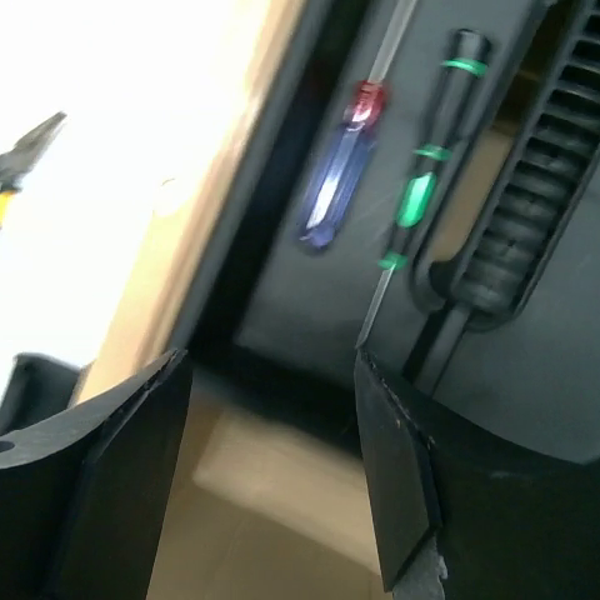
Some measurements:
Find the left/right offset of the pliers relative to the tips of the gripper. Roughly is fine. Left: 218 mm.
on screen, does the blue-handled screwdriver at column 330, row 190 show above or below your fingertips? Above.
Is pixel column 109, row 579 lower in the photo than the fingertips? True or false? True.
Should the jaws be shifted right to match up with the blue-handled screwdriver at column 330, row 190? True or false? True.
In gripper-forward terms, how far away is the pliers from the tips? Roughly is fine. 234 mm.
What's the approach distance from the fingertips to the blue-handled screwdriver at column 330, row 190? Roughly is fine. 94 mm.
